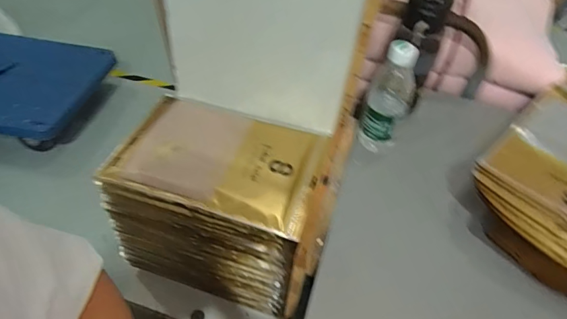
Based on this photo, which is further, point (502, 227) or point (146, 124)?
point (146, 124)

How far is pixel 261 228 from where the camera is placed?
0.615 meters

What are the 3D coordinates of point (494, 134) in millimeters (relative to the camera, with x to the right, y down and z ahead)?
(340, -40, 638)

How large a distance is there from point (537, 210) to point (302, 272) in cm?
30.5

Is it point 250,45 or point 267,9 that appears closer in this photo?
point 267,9

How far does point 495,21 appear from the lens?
77.3 centimetres

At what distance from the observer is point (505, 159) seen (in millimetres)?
586

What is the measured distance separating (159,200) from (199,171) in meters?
0.081

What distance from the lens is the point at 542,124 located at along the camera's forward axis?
2.146 ft

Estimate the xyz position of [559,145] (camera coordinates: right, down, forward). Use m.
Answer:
(0.436, -0.022, 0.625)

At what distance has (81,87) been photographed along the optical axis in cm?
143.6

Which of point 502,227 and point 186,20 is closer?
point 502,227

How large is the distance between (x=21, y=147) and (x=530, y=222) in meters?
1.636

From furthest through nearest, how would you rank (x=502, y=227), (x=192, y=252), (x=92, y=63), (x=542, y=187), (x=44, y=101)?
1. (x=92, y=63)
2. (x=44, y=101)
3. (x=192, y=252)
4. (x=542, y=187)
5. (x=502, y=227)

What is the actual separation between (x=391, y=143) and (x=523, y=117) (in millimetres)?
234

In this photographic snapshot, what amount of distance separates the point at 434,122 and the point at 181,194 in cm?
44.3

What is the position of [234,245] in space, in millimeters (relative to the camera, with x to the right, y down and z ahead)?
(-84, 147, 679)

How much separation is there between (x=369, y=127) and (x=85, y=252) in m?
0.423

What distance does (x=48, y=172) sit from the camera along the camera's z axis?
1456mm

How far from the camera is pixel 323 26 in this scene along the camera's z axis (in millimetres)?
666

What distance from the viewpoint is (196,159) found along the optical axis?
27.36 inches

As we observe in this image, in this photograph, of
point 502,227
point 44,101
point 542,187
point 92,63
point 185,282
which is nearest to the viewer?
point 502,227

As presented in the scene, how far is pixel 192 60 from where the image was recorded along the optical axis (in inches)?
31.71
